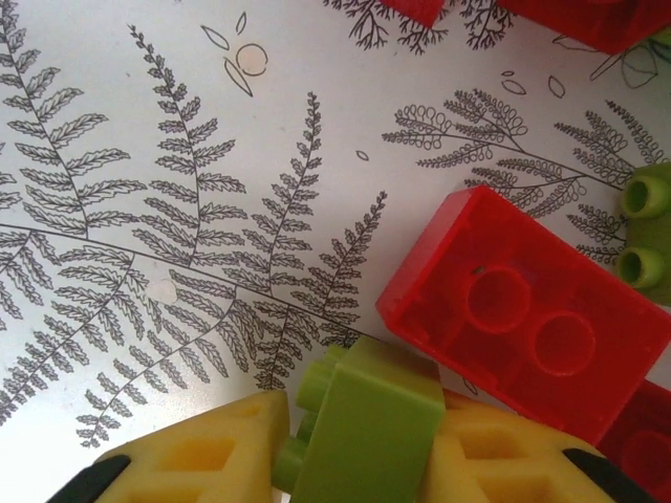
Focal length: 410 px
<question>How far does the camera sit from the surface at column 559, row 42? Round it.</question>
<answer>approx. 4 inches</answer>
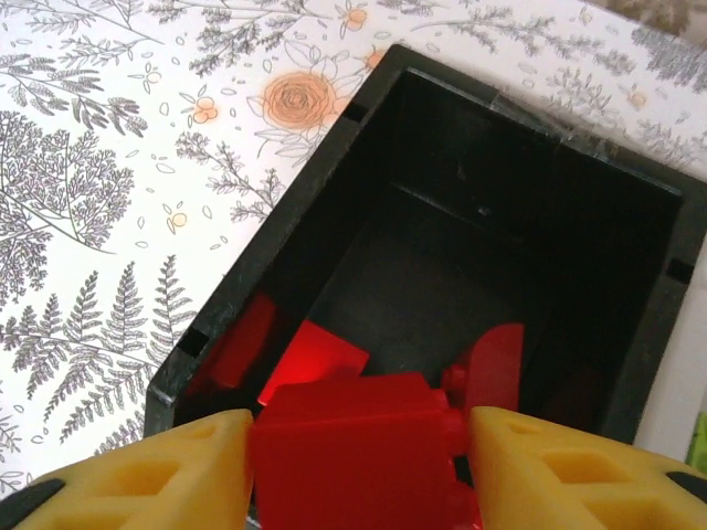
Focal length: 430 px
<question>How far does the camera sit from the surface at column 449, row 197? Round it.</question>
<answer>approx. 8 inches</answer>
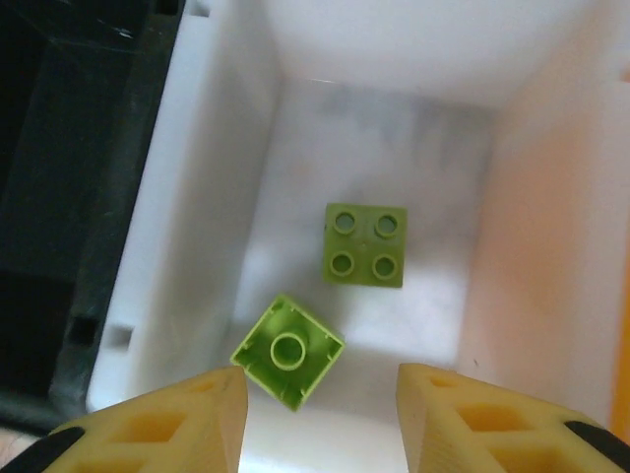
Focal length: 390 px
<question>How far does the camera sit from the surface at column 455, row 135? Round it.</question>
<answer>approx. 7 inches</answer>
